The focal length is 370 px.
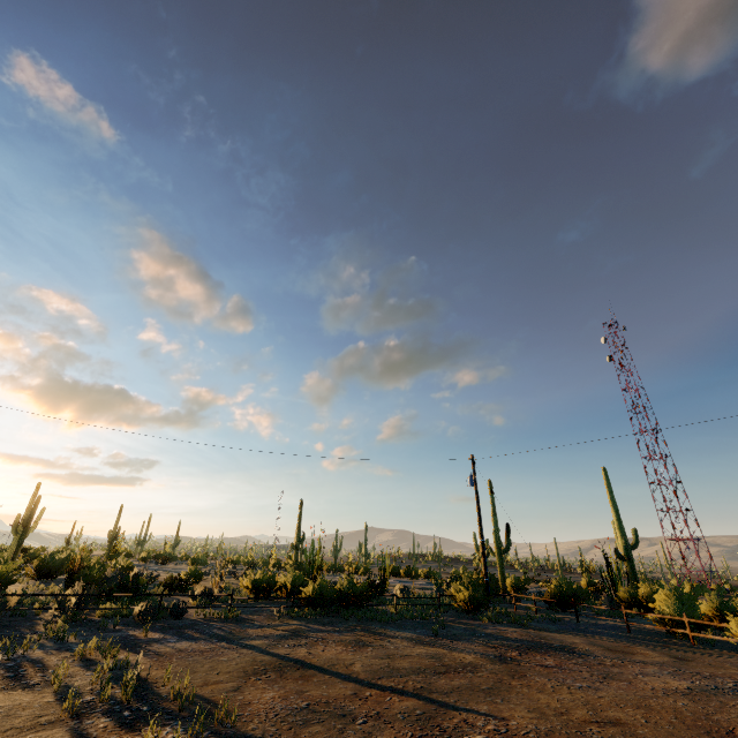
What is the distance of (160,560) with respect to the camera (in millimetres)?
64375

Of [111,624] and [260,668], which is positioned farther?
[111,624]

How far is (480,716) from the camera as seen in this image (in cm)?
618

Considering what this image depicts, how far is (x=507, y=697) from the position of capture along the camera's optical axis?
7.34 meters

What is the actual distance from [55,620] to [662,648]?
21855mm

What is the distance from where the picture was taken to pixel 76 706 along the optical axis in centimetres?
584

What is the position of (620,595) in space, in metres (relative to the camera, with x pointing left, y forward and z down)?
(-16.12, 23.61, 14.50)

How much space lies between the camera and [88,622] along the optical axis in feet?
43.5

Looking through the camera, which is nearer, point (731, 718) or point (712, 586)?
point (731, 718)

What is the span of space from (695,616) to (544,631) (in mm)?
6186

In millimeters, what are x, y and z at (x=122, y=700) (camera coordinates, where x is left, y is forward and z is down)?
(4295, 6438, 5784)

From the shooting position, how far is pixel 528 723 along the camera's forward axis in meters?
5.93

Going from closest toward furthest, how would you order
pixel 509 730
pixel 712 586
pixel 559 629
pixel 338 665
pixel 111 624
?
pixel 509 730, pixel 338 665, pixel 111 624, pixel 559 629, pixel 712 586

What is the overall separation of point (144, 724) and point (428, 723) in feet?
14.5

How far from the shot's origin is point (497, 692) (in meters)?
7.59

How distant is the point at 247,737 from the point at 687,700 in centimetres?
821

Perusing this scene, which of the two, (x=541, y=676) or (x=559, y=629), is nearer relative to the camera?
(x=541, y=676)

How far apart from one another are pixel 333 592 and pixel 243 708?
41.1ft

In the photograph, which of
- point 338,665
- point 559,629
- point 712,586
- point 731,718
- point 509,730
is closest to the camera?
point 509,730

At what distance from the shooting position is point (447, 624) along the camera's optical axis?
16.0 meters

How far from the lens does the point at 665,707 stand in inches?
266

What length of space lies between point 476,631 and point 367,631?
4.50 metres

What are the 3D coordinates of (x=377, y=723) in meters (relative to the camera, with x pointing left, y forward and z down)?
(-0.14, 5.90, 5.67)
